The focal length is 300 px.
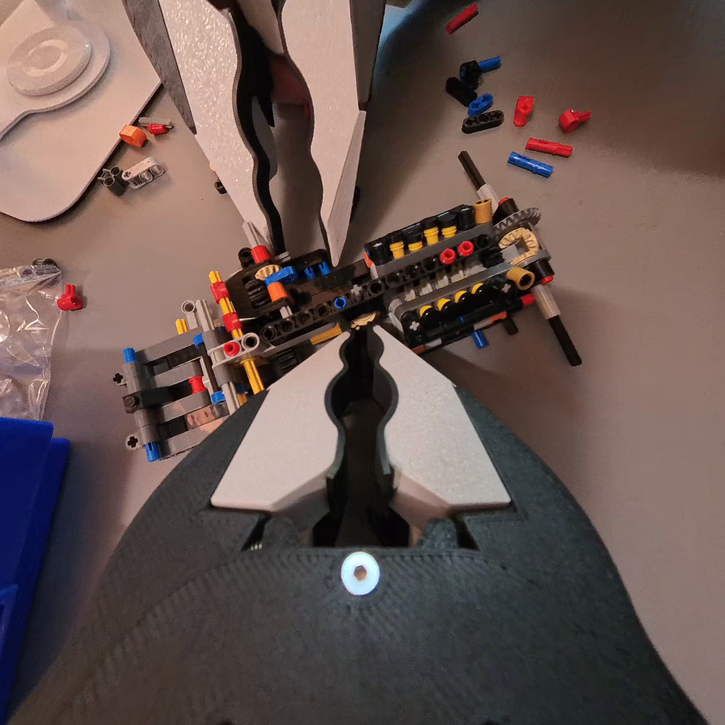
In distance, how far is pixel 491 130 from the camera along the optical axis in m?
0.179

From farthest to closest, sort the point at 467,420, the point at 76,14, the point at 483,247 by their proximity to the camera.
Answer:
the point at 76,14 > the point at 483,247 > the point at 467,420

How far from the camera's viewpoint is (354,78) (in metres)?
0.115

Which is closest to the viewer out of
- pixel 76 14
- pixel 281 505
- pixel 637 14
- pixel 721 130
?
pixel 281 505

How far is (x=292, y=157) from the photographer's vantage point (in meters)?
0.189

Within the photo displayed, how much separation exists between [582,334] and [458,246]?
0.253ft

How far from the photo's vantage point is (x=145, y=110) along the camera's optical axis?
21.2cm

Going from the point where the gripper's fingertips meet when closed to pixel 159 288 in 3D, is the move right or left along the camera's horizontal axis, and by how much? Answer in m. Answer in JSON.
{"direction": "left", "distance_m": 0.117}

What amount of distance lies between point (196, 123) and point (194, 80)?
0.013 m

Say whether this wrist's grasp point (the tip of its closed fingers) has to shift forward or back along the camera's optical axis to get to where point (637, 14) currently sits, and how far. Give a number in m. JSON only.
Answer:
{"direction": "forward", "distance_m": 0.036}

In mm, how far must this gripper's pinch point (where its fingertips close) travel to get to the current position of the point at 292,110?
163

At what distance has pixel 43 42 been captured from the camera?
220 millimetres

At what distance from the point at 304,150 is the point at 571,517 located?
0.727 feet

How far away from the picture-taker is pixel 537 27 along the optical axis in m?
0.194

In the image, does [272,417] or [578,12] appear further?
[578,12]

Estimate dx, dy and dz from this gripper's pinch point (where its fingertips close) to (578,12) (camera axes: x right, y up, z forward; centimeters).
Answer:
(13.7, 20.7, 4.2)

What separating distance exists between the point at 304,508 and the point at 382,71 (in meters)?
0.259

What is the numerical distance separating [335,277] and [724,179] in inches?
8.17

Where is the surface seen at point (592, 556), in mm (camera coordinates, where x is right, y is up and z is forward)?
(42, -35, 55)

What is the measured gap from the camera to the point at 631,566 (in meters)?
0.123

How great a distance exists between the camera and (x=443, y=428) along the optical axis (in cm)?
8.1

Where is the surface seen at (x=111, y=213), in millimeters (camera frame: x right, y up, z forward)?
(-159, 95, 193)

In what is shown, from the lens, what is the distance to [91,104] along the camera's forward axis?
21.2cm

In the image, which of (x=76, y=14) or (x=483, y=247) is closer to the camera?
(x=483, y=247)

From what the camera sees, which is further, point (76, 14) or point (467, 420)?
point (76, 14)

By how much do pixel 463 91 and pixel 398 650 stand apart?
0.252 m

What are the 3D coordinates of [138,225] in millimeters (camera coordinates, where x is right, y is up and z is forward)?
(-139, 85, 188)
